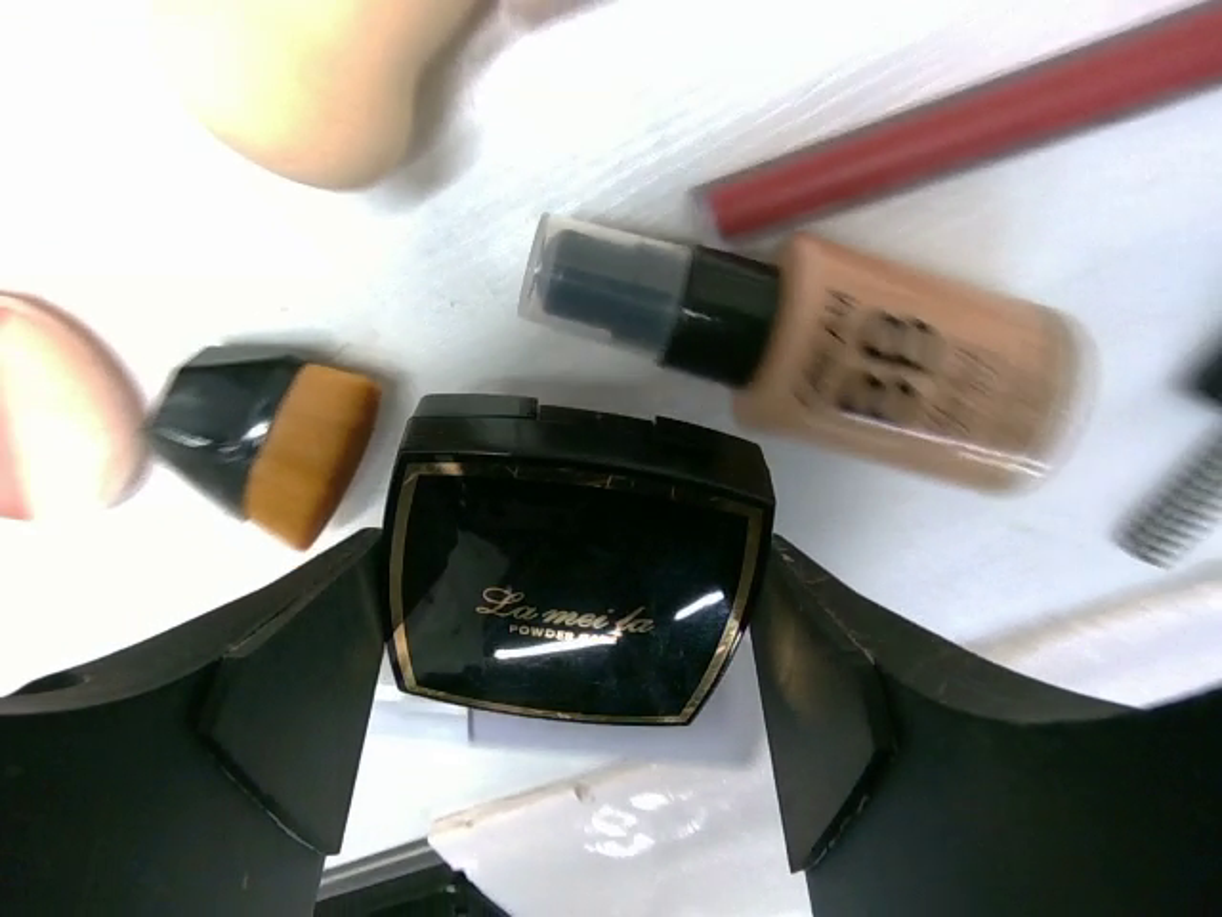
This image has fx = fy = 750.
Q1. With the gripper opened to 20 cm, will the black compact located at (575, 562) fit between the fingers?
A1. Yep.

